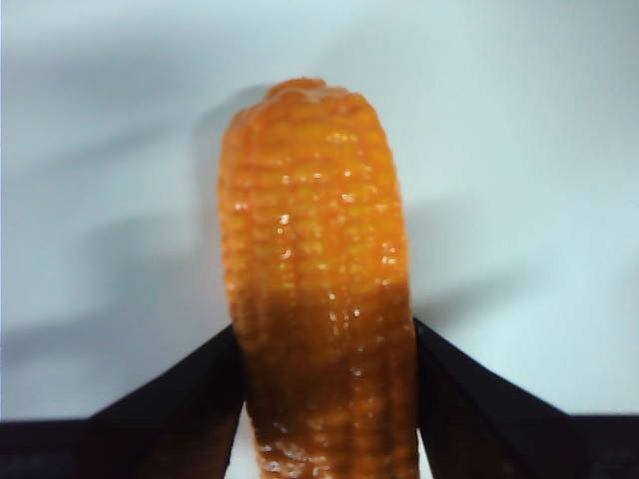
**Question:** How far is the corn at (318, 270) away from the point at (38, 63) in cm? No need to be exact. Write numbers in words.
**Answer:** Twelve centimetres

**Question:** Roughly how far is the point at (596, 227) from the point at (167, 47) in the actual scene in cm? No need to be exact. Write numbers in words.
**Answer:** Seventeen centimetres

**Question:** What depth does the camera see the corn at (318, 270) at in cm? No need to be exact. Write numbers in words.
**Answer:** Ten centimetres

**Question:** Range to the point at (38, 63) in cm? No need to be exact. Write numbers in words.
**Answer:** Fifteen centimetres

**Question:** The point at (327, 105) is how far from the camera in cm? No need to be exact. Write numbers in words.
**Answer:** Eleven centimetres

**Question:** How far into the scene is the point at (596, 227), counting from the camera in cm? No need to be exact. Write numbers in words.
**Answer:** Seventeen centimetres

